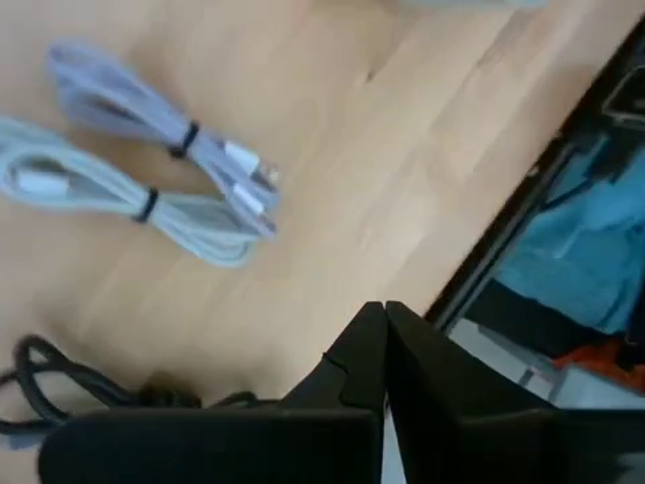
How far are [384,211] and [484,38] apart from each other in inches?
4.74

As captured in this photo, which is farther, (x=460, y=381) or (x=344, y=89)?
(x=344, y=89)

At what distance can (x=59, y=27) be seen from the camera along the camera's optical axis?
0.17 metres

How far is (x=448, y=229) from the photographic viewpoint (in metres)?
0.30

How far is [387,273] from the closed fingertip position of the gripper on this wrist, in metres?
0.18

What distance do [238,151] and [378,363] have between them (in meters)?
0.16

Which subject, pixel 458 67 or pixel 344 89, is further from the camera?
pixel 458 67

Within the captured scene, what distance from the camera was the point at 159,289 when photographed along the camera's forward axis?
221mm

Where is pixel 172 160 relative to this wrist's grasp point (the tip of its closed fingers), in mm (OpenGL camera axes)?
(-83, 58, -95)

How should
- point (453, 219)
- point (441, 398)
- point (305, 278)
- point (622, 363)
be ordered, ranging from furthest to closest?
point (622, 363) > point (453, 219) > point (305, 278) > point (441, 398)

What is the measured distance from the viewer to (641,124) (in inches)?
10.94

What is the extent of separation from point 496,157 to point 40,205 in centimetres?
26.9

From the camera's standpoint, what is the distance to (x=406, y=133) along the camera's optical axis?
0.843 feet

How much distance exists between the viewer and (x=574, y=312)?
689mm

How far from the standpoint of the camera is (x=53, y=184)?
176 millimetres

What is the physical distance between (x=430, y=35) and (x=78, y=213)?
20.3 centimetres

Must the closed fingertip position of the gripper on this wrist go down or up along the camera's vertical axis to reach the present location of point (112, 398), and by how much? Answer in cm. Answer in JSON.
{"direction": "down", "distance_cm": 5.5}

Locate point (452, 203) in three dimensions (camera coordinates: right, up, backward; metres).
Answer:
(0.089, 0.026, -0.295)

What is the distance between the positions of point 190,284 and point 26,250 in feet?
0.24

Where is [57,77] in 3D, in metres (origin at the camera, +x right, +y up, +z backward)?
(-0.100, 0.062, -0.167)

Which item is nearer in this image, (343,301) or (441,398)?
(441,398)

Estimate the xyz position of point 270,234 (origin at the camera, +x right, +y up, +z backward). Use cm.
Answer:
(-2.7, 0.4, -23.5)

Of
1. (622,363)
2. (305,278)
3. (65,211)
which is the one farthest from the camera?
(622,363)

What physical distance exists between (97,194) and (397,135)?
6.31 inches

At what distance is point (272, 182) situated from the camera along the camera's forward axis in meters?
0.23

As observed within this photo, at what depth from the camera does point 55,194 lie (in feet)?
0.58

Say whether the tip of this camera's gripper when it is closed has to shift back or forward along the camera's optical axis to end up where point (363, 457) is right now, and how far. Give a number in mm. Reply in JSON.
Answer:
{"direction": "back", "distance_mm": 70}
